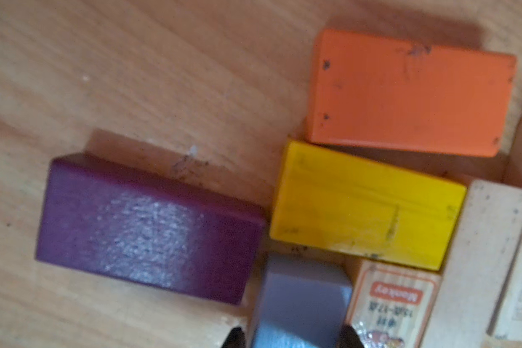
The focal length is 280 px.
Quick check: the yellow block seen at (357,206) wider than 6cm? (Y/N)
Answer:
N
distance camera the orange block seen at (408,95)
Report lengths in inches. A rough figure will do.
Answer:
3in
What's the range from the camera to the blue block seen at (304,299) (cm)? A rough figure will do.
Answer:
9cm
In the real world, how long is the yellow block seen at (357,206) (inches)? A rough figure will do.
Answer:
2in
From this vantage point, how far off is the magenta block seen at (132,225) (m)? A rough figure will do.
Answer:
0.08m
